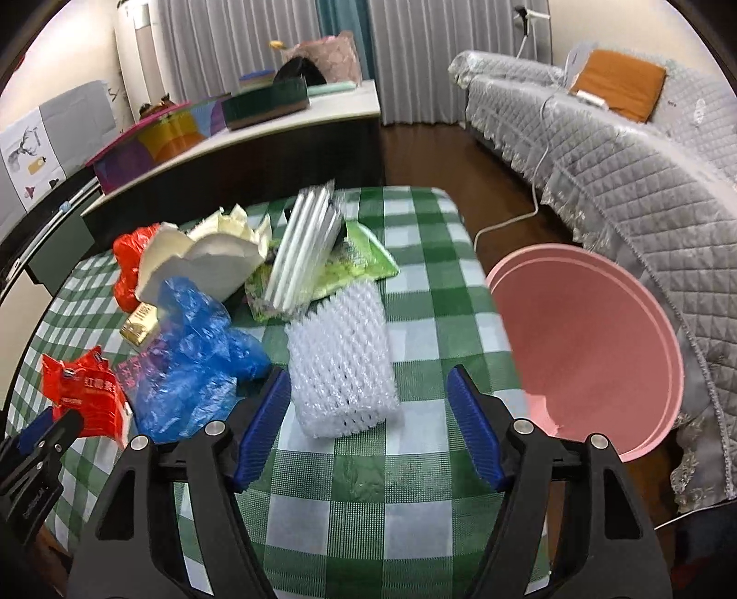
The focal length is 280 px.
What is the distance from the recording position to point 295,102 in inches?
13.15

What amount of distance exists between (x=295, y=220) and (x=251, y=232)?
6.2 cm

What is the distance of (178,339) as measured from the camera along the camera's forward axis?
0.455 ft

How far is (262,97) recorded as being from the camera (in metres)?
0.304

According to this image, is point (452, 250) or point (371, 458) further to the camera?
point (452, 250)

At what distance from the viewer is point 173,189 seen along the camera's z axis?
31.4cm

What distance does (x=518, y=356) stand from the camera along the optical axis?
14.64 inches

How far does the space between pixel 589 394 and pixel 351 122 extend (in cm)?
47.1

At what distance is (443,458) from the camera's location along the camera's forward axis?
0.124 m

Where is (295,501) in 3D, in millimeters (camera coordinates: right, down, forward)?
(-37, 101, 115)

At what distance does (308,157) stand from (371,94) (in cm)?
27.7

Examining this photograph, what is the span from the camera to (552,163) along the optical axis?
2.066 feet

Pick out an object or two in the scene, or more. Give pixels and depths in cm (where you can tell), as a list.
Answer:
- green packet (363,263): 22.4 cm
- pink basin (594,341): 28.9 cm
- torn white paper box (202,263): 15.9 cm
- white foam net sleeve (342,360)
- grey quilted sofa (622,184)
- silver foil wrapper (140,325): 17.6 cm

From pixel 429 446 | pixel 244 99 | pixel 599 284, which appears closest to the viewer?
pixel 429 446

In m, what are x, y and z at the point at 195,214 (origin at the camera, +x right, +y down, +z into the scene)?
(-0.254, -0.129, 0.346)

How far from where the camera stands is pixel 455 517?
102mm

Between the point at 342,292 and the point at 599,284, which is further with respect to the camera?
the point at 599,284

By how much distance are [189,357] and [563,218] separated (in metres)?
0.867
